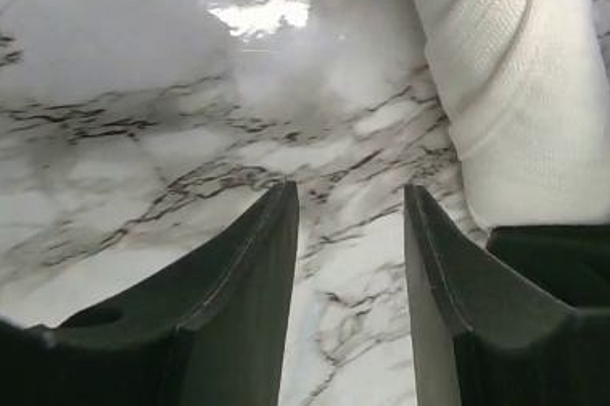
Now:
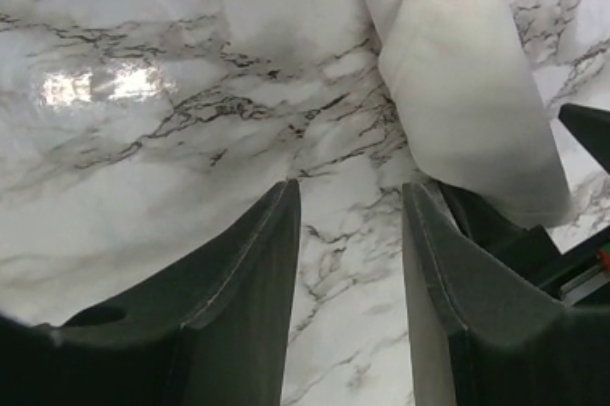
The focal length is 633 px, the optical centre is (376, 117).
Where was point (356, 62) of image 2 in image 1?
[394, 113]
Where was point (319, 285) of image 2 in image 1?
[338, 350]
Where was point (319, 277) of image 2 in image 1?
[338, 342]
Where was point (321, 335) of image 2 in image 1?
[337, 398]
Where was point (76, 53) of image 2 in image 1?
[38, 137]
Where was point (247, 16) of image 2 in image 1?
[260, 74]
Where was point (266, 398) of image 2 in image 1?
on the gripper
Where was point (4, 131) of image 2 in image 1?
out of view
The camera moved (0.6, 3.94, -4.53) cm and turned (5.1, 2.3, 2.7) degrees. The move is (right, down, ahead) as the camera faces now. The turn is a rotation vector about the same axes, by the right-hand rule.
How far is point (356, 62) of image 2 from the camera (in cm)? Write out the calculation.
Same point in image 1: (394, 113)
Lens distortion: small
Corrected for the turn = (394, 113) rotated by (-5.1, -2.3, -2.7) degrees = (370, 169)
Shift in y = 169 - 62 = 107 px
Pixels from centre = 169 - 117 = 52 px
Depth = (focal length * move down - pixels from centre * move ahead) / shift = (633 * 3.94 - 52 * (-4.53)) / 107 = (2494.02 - (-235.56)) / 107 = 2729.58 / 107 = 25.5 cm
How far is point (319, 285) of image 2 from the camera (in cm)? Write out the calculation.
Same point in image 1: (338, 350)
Lens distortion: small
Corrected for the turn = (338, 350) rotated by (-5.1, -2.3, -2.7) degrees = (323, 419)
Shift in y = 419 - 285 = 134 px
Pixels from centre = 419 - 117 = 302 px
Depth = (focal length * move down - pixels from centre * move ahead) / shift = (633 * 3.94 - 302 * (-4.53)) / 134 = (2494.02 - (-1368.06)) / 134 = 3862.08 / 134 = 28.8 cm
